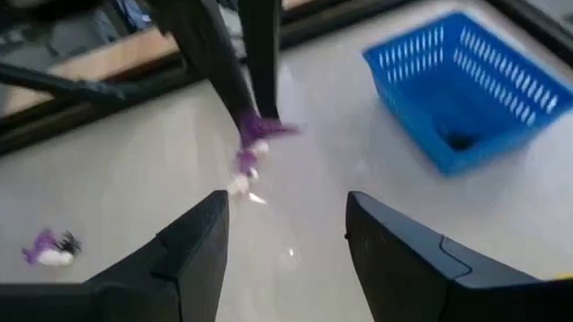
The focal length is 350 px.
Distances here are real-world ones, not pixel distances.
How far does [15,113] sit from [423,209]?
0.576 meters

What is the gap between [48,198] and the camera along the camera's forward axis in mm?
422

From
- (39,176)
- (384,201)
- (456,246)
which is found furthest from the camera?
(39,176)

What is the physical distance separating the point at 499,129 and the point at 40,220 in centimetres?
51.0

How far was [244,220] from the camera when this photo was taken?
0.351 metres

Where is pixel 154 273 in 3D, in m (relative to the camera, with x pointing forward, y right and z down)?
(0.060, -0.023, 0.019)

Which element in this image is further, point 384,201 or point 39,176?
point 39,176

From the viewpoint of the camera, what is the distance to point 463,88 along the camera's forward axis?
1.253ft

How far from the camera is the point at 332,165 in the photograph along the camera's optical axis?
1.201 feet

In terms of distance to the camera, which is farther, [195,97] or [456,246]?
[195,97]

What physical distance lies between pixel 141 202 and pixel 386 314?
356 millimetres

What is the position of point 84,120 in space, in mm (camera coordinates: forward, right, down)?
(480, -287, -58)

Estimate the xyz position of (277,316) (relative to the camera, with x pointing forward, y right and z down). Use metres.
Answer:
(0.295, -0.008, 0.128)

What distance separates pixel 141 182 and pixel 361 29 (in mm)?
344

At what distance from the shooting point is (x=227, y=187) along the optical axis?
376 millimetres

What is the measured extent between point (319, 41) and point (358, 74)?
0.088 meters

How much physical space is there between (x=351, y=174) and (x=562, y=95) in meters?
0.181

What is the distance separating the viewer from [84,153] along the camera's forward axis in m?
0.456

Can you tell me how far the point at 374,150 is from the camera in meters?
0.367

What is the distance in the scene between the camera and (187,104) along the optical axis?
467mm

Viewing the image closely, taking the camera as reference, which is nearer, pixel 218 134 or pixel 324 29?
pixel 218 134

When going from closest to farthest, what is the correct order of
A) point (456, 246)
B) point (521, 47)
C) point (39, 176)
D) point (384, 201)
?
point (456, 246)
point (384, 201)
point (521, 47)
point (39, 176)

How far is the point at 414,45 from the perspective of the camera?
14.88 inches
